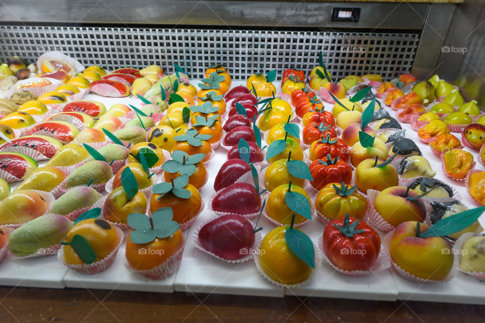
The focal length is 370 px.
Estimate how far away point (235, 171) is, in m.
0.365
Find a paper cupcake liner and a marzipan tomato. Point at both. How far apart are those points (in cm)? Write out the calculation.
Paper cupcake liner: pixel (406, 273), depth ~ 28.1 cm
Marzipan tomato: pixel (351, 244), depth ~ 27.8 cm
Difference across the image ~ 4.8 cm
Depth difference = 28.1 - 27.8 = 0.3 cm
Total distance = sqrt(difference across the image**2 + depth difference**2) = sqrt(4.8**2 + 0.3**2) = 4.8 cm
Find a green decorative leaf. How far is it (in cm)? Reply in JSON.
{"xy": [300, 246], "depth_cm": 27.3}
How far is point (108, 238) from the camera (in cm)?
28.9
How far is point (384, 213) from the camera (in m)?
0.321
